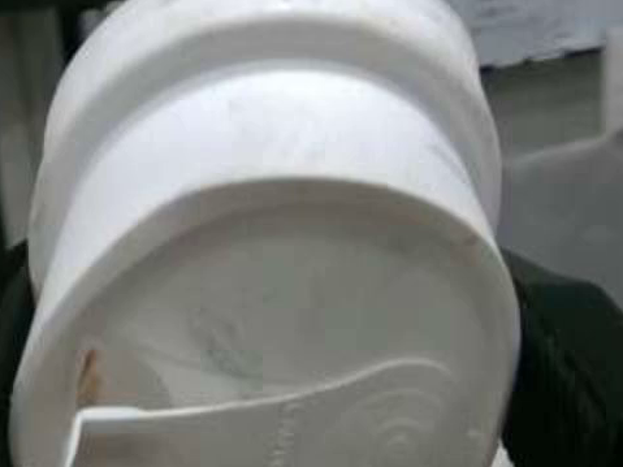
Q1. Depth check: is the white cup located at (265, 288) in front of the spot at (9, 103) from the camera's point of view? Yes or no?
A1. Yes

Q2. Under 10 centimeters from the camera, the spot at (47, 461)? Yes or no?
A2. Yes

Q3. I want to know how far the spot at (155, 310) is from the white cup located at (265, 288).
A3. 1.5 centimeters

